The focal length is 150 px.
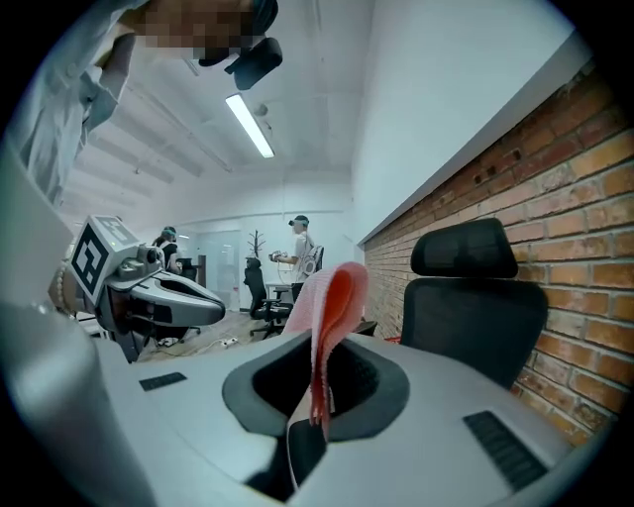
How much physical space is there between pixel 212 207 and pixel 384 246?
12.977 ft

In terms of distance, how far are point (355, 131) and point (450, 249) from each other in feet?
8.617

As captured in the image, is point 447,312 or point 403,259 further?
point 403,259

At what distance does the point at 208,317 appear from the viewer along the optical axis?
0.134 metres

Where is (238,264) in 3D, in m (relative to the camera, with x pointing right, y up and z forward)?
(-1.857, -0.250, 3.162)

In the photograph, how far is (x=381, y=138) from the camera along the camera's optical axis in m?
1.022

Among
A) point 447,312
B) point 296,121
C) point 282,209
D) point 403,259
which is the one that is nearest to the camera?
point 447,312

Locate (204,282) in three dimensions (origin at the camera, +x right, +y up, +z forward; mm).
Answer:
(-2945, -736, 3246)

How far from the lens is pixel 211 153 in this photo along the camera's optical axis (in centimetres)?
245.8

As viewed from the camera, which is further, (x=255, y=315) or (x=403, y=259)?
(x=255, y=315)

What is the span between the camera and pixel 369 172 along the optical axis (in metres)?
1.521

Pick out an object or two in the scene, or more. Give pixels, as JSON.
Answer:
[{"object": "pink cloth", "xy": [332, 308]}]

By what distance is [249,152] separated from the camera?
104.86 inches

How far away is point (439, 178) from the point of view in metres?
0.518

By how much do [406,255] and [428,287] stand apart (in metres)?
0.603

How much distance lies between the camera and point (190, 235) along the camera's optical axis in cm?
334.3

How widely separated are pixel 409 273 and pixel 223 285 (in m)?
3.741

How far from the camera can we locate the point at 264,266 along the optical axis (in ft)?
9.711
